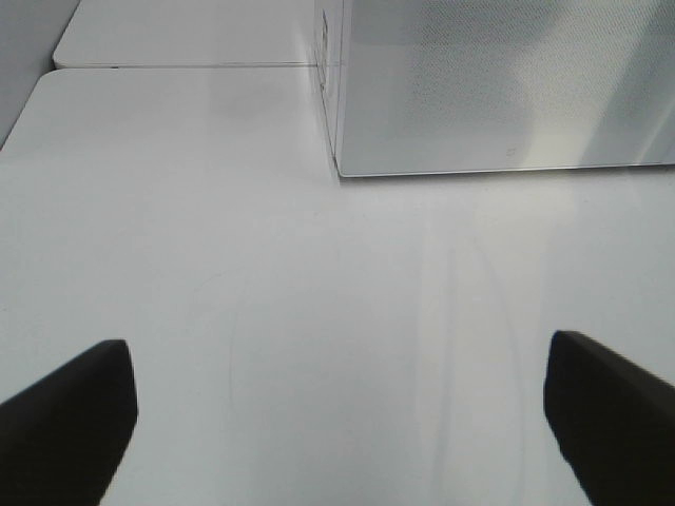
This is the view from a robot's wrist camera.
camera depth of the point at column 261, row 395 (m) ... 0.386
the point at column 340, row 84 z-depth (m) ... 0.474
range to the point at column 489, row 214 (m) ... 0.523
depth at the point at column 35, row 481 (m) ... 0.083
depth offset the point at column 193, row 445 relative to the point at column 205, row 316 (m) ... -0.071
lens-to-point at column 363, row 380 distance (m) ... 0.397
